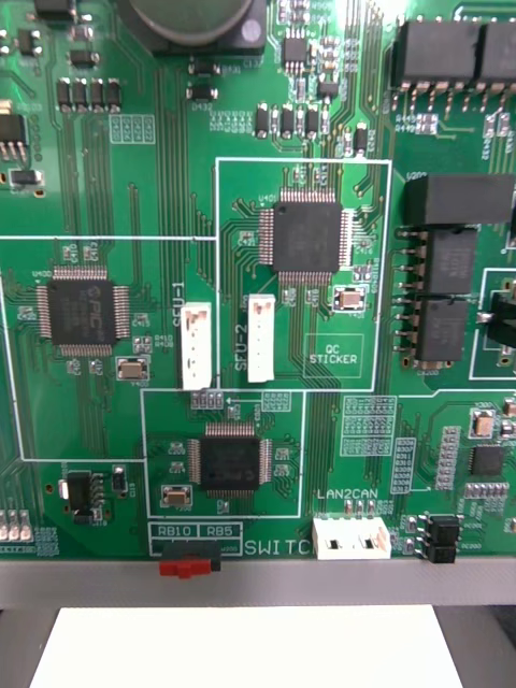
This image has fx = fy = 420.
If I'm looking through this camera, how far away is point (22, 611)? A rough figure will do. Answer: That's 8 cm.
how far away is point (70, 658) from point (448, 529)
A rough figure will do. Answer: Estimated: 28 cm.
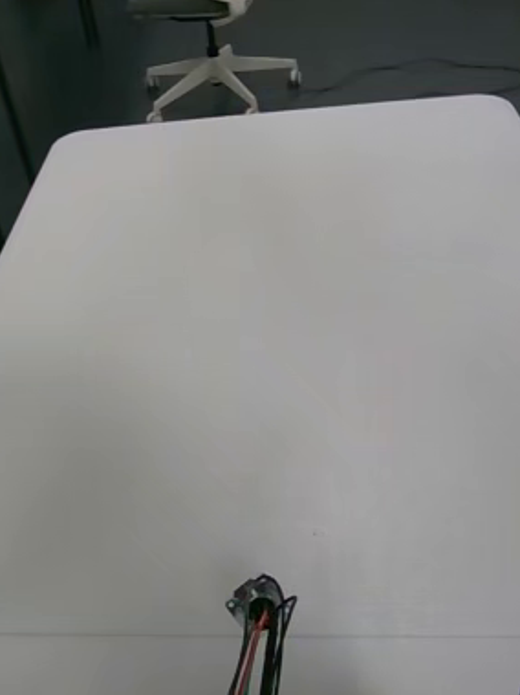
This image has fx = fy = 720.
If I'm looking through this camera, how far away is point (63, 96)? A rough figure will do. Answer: That's 314 cm.
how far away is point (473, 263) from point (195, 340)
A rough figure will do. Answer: Estimated: 32 cm.
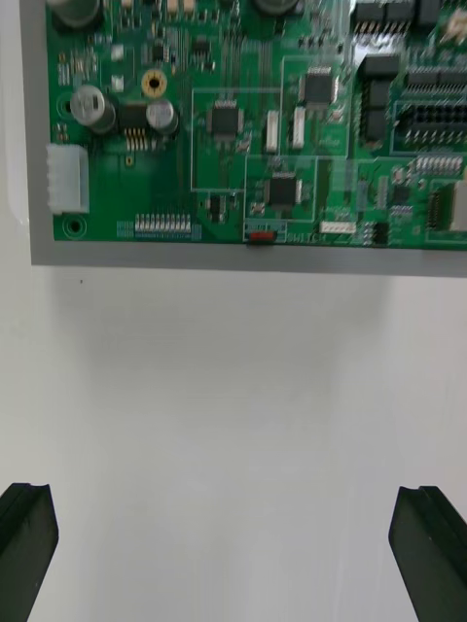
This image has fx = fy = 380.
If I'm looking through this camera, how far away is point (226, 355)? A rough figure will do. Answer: That's 30 cm.
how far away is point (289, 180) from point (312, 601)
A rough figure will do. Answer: Estimated: 35 cm.
